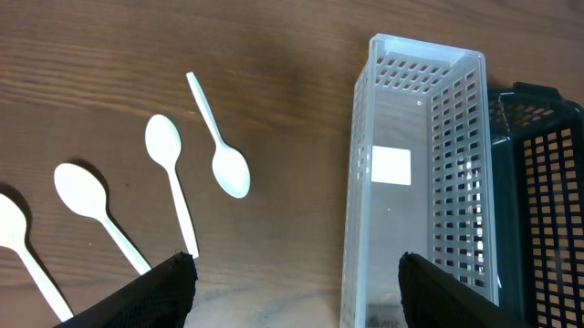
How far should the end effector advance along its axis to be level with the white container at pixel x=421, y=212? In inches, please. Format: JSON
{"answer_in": 9.0}
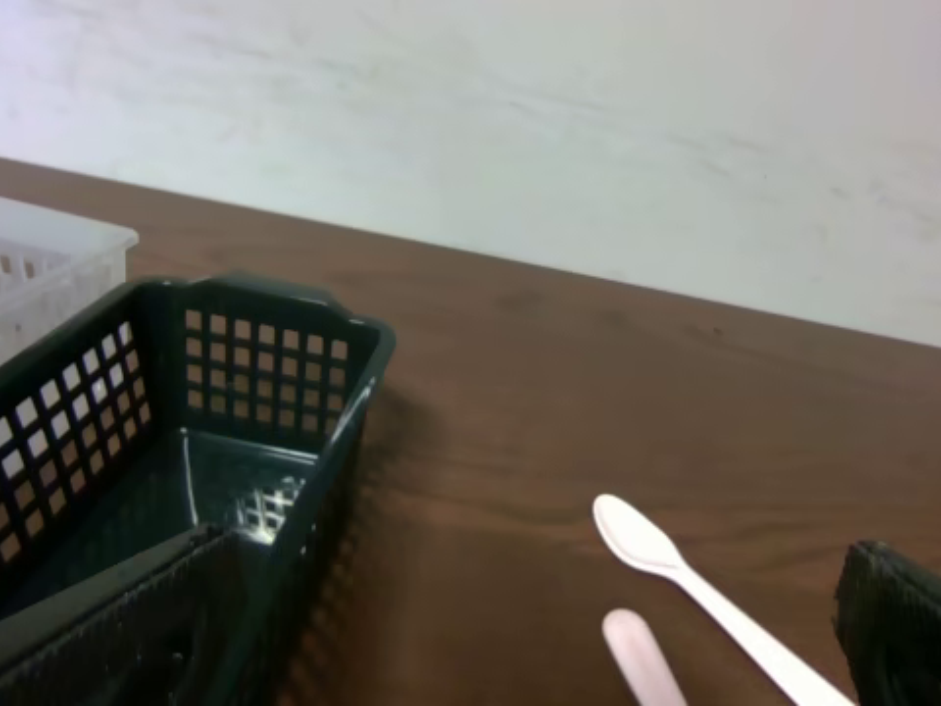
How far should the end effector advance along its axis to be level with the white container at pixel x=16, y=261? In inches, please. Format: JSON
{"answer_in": 9.4}
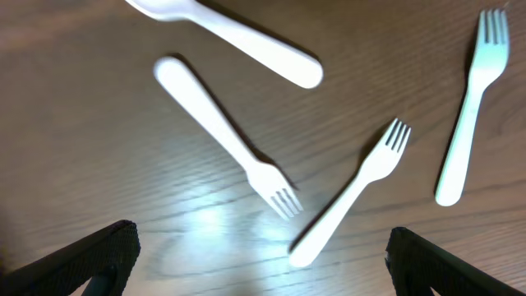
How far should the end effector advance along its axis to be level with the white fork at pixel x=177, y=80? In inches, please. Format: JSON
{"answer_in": 5.1}
